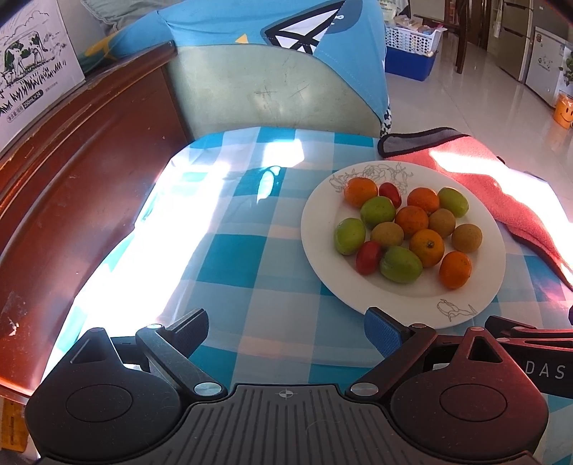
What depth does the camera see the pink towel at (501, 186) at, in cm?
23.8 cm or so.

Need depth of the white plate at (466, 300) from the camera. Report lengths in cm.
It's 17.8 cm away.

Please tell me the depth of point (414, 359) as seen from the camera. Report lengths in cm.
The camera is 7.0 cm from point (414, 359).

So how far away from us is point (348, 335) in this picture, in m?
Roughly 0.192 m from the viewpoint.

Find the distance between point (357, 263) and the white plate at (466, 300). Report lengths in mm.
~99 mm

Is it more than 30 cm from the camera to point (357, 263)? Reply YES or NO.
NO

